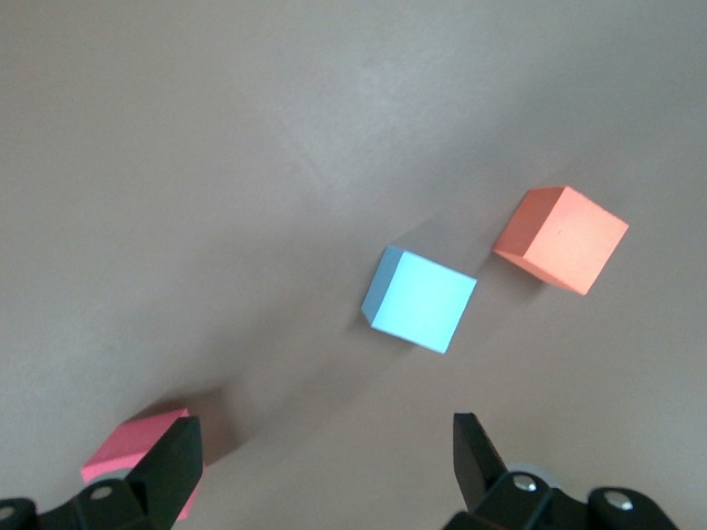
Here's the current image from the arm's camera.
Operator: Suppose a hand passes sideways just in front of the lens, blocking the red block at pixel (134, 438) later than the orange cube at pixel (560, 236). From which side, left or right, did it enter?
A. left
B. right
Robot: B
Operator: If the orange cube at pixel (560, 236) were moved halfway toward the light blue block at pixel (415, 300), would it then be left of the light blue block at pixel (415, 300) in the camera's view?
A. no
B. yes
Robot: A
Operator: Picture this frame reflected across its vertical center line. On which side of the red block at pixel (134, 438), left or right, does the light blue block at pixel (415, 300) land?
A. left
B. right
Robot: A
